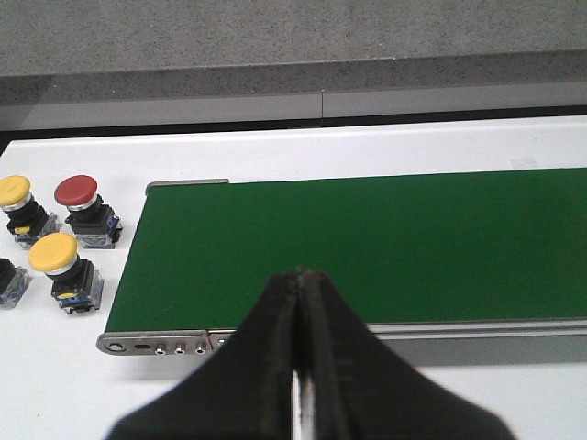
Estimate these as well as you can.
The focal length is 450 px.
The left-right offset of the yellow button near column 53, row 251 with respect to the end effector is 19.1 centimeters left.
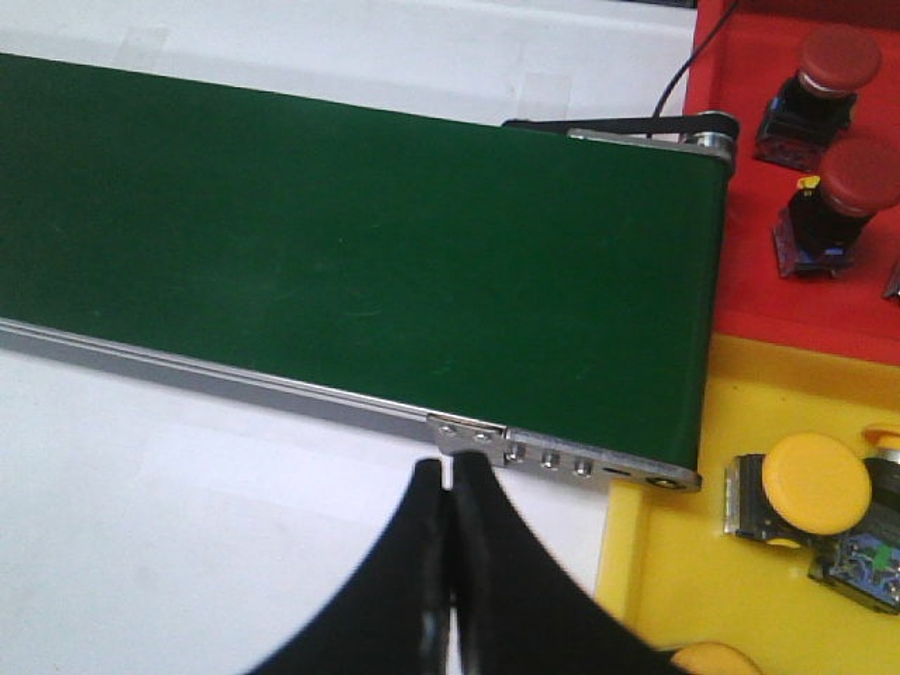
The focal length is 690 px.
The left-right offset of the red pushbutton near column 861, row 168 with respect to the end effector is 18.0 centimeters right.
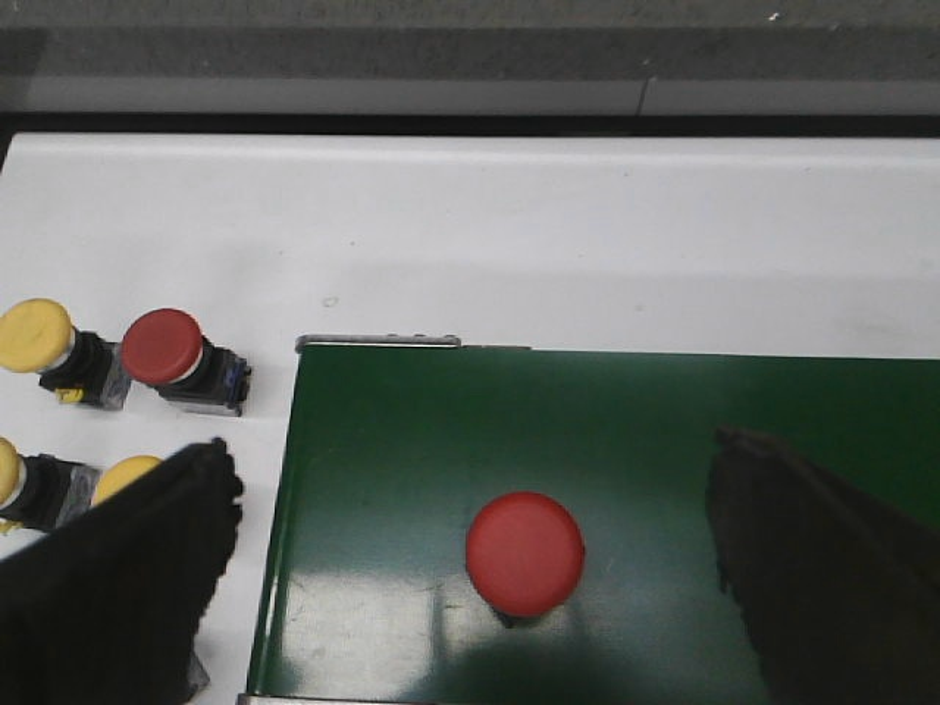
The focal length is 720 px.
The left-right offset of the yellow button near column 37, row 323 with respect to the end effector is 20.1 centimeters left.
